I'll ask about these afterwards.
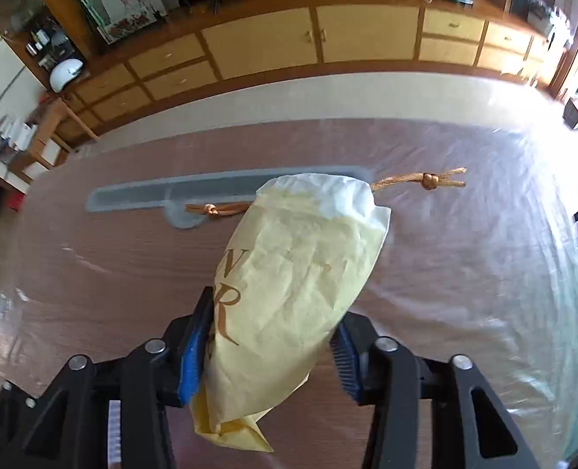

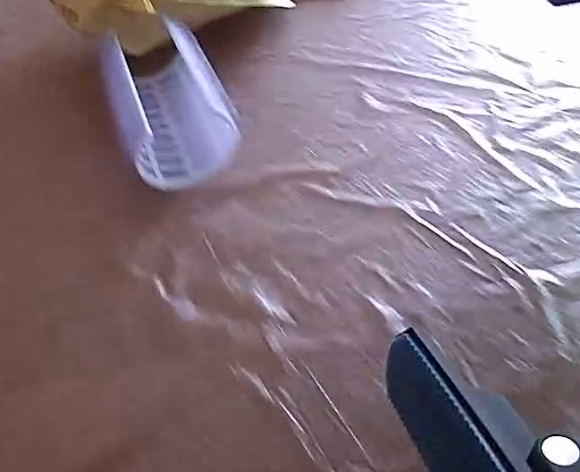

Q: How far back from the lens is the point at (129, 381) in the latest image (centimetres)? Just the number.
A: 15.7
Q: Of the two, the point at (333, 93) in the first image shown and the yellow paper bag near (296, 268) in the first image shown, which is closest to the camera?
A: yellow paper bag near (296, 268) in the first image shown
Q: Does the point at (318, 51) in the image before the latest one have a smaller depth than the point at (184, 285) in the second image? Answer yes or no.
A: No.
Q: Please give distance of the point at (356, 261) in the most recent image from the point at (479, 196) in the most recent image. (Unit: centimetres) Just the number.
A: 6.1
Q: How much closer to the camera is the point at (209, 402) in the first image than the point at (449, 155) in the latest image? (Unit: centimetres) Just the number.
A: 13.4
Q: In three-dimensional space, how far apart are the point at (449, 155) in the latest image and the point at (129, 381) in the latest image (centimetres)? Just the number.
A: 15.0
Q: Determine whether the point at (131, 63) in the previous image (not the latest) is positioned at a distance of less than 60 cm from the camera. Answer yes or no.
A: No.
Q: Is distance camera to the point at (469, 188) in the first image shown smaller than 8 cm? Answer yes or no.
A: No.
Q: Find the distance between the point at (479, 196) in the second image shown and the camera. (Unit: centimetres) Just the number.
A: 20.7
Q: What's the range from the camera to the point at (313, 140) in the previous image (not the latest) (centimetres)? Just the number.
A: 20.3
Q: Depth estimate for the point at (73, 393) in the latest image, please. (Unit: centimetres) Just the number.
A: 15.3
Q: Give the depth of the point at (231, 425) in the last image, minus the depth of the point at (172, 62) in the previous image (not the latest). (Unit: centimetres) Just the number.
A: -100.6
